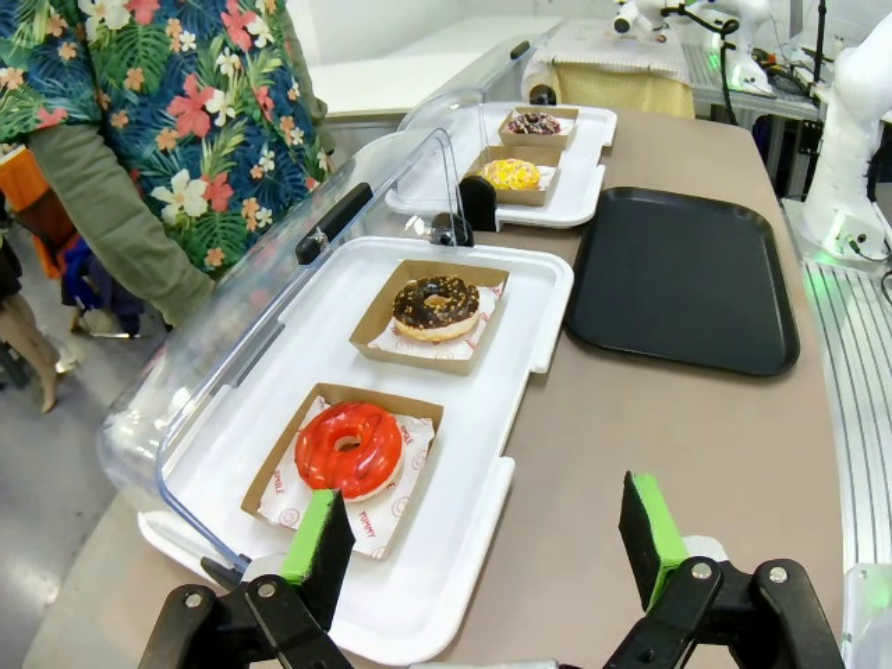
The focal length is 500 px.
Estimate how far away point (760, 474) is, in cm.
37.5
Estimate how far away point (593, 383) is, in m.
0.468
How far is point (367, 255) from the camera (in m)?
0.648
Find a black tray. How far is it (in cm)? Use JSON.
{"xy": [679, 278], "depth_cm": 55.6}
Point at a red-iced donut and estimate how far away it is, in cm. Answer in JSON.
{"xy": [349, 452], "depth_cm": 40.5}
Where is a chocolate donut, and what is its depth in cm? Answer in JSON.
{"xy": [435, 307], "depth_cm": 52.2}
